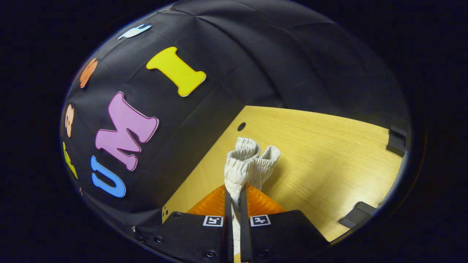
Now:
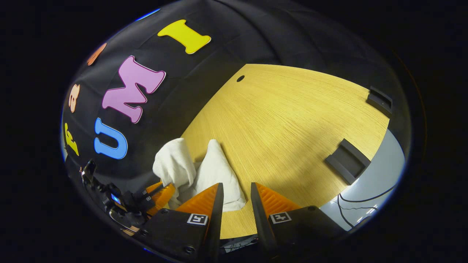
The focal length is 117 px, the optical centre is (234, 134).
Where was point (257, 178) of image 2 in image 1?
hidden
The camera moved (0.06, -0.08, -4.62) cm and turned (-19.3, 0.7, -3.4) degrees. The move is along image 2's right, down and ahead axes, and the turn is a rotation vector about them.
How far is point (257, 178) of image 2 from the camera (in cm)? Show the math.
In image 1: hidden, so can't triangulate
Depth by eye ≈ 23.9 cm
